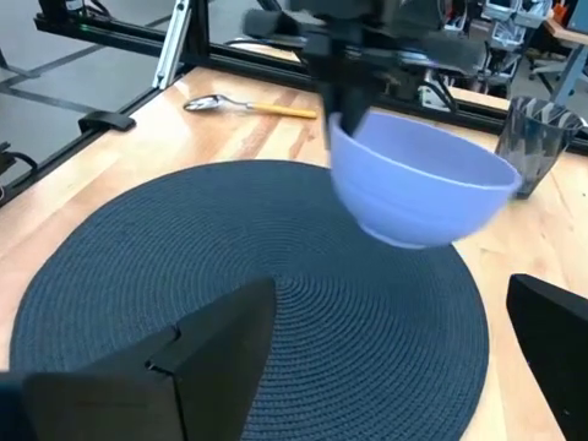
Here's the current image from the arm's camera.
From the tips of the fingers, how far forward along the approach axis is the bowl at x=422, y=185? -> Approximately 16.2 centimeters.
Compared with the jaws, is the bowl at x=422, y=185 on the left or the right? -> Right.
